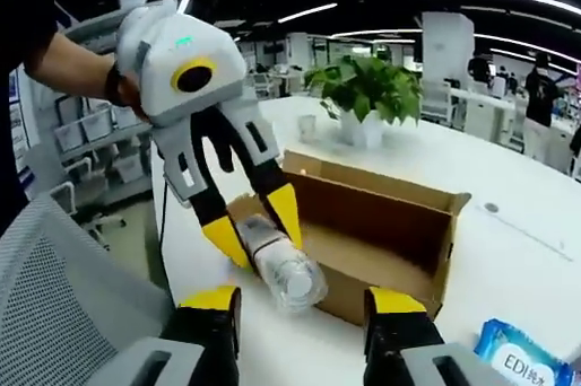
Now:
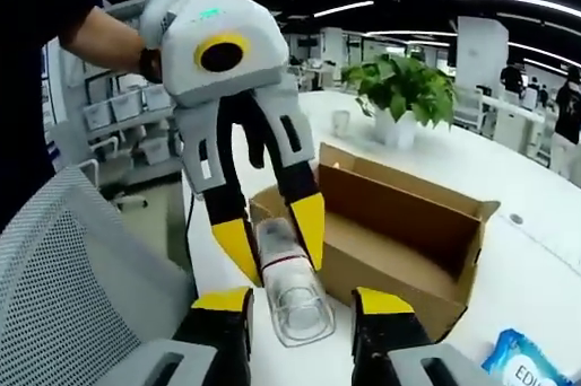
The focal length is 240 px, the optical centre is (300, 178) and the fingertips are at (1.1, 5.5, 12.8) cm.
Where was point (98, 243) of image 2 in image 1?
[75, 267]
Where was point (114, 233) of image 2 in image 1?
[89, 255]
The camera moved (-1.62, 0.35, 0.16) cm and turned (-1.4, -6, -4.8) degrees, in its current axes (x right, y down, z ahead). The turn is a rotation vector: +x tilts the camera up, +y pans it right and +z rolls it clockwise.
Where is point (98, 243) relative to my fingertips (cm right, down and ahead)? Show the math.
Match in image 1: (75, 267)
Lens distortion: too large to triangulate
Depth by eye ≈ 17.3 cm
Right of the camera ≈ -20.5 cm
Down from the camera ≈ 6.6 cm
From the fingertips = (right, down, depth) - fingertips = (-20.5, 6.6, 17.3) - (1.1, 5.5, 12.8) = (-21.6, 1.1, 4.5) cm
Is that point where the fingertips would close? no
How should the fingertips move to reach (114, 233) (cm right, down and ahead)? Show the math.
Match in image 1: (89, 255)
Lens distortion: too large to triangulate
Depth by eye ≈ 20.1 cm
Right of the camera ≈ -20.5 cm
Down from the camera ≈ 6.1 cm
From the fingertips = (right, down, depth) - fingertips = (-20.5, 6.1, 20.1) - (1.1, 5.5, 12.8) = (-21.6, 0.6, 7.3) cm
Is that point where the fingertips would close? no
